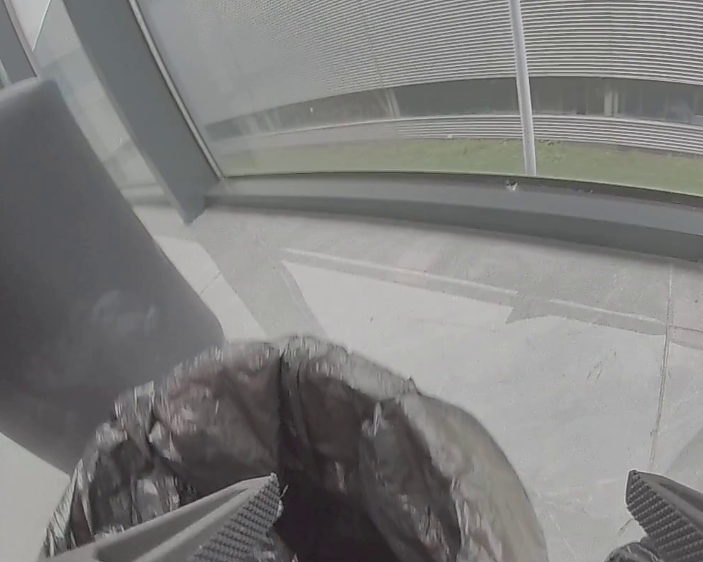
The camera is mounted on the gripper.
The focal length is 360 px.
When you look at this picture and think about how far things are from the camera, which would you say is nearer, the spot at pixel (604, 545) or the spot at pixel (137, 481)? Return JSON.
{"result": "spot at pixel (137, 481)"}
Can you tell how far the spot at pixel (299, 433) is from the camera, in centimeters? Return JSON.
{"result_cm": 18.1}
Distance of the spot at pixel (476, 36) from the lens, in centimeters? Return JSON.
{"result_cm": 43.4}
Depth reading at the spot at pixel (520, 408), in centimeters? Return JSON.
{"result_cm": 32.6}
